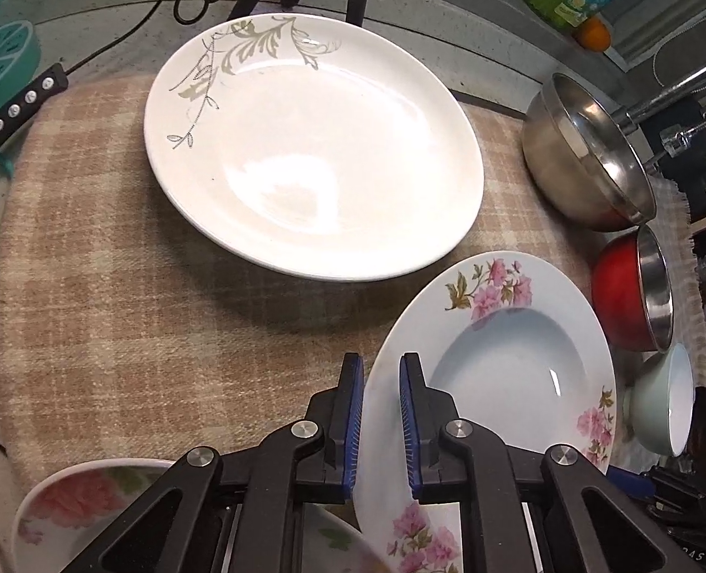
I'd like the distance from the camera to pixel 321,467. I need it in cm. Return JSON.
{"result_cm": 7.2}
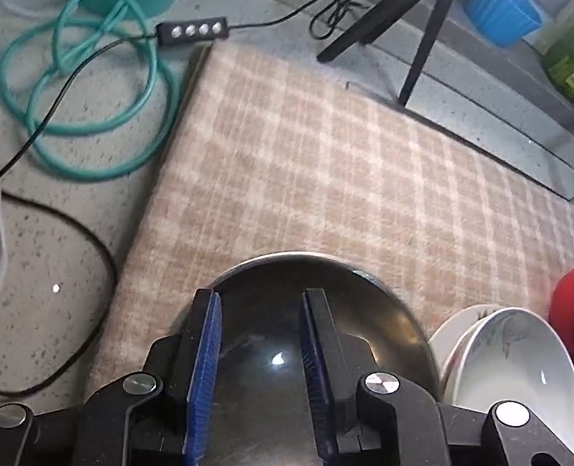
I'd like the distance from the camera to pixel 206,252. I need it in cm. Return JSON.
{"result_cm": 25.8}
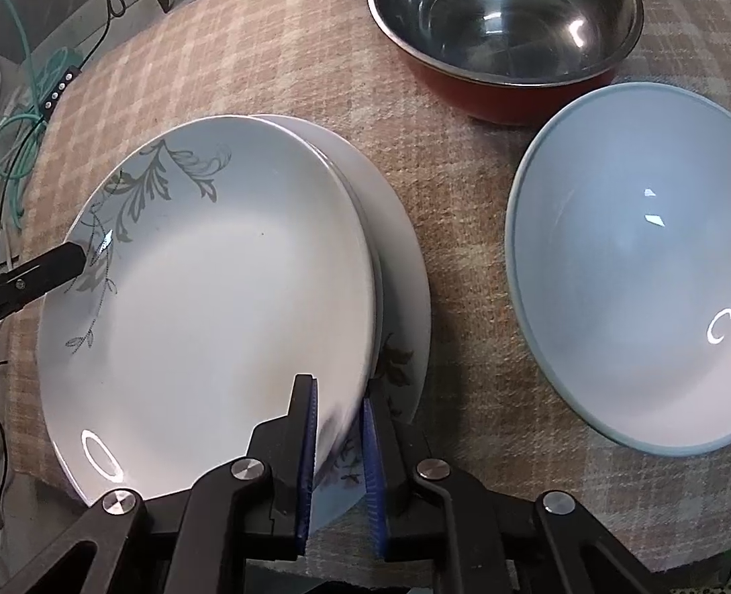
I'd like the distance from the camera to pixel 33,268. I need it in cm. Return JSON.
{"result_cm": 15.2}
